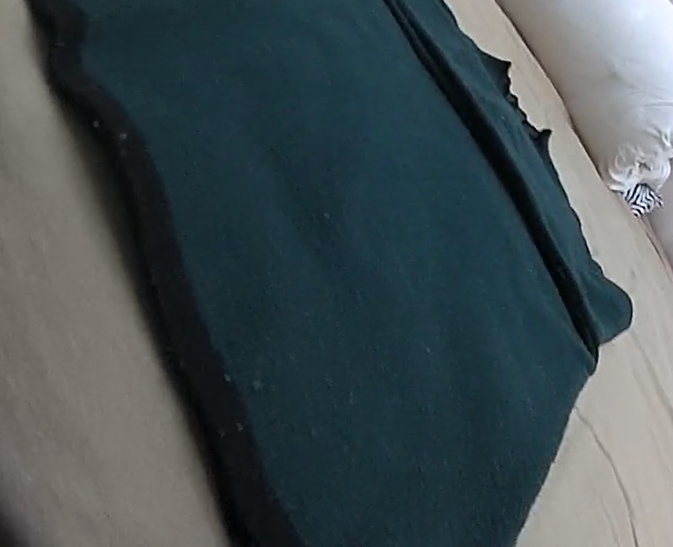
A string stretched from the surface at (x=134, y=469) to the surface at (x=455, y=542) would measure 9.9 centimetres.
Measured point to point, the surface at (x=363, y=250) and the surface at (x=18, y=181) are 11.6 centimetres apart.
Depth comparison of the surface at (x=262, y=394) and the surface at (x=455, y=542): the farther is the surface at (x=455, y=542).
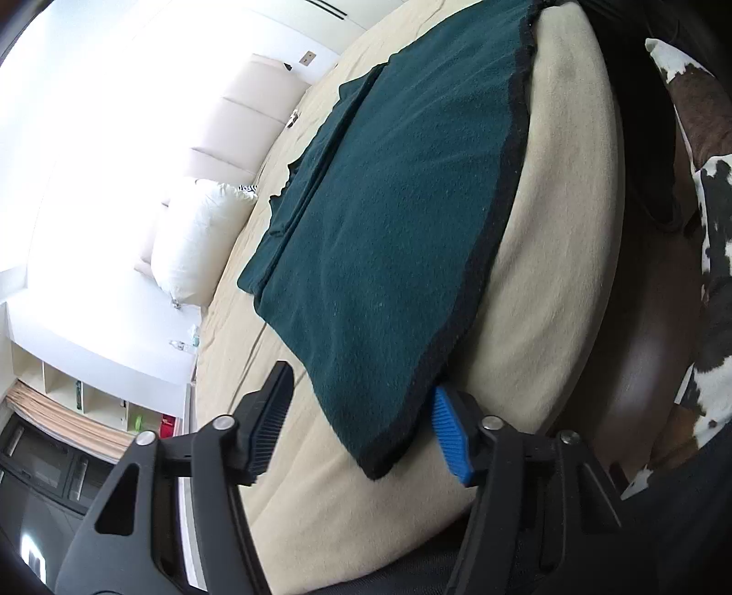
A string stretched from the surface at (x=181, y=168) to the surface at (x=149, y=309) would measure 106.4 centimetres.
Measured point to point, the surface at (x=283, y=130) and the surface at (x=269, y=342) are 186.8 centimetres apart.
Depth comparison of the surface at (x=181, y=168) and the surface at (x=210, y=314): the farther is the surface at (x=181, y=168).
